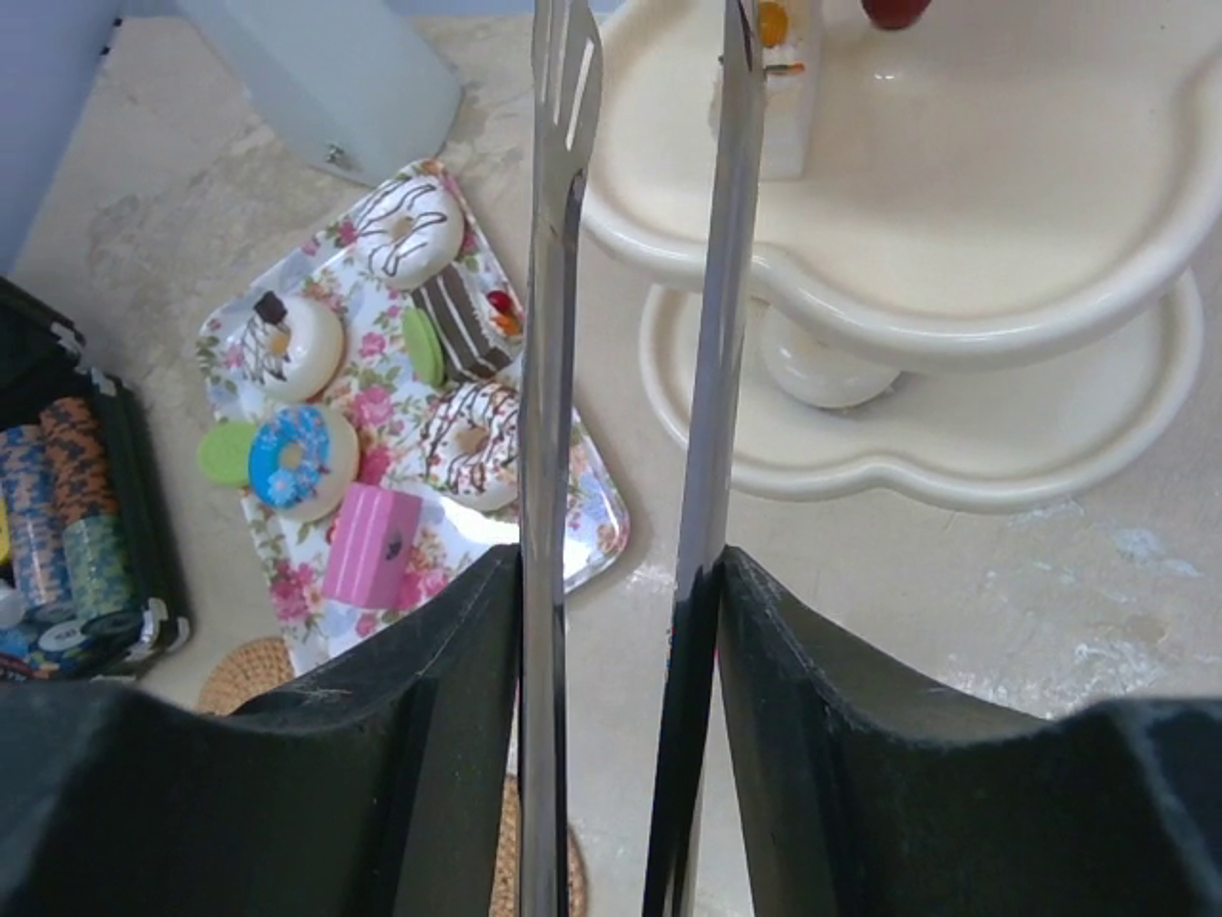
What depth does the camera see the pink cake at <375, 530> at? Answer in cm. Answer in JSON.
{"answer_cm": 40.6}
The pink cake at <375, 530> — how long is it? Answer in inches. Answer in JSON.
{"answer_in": 2.5}
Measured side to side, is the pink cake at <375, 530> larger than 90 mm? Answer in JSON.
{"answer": false}
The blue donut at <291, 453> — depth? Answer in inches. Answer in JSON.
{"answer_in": 17.2}
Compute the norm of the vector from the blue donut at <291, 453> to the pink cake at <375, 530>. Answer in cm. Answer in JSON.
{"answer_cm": 8.0}
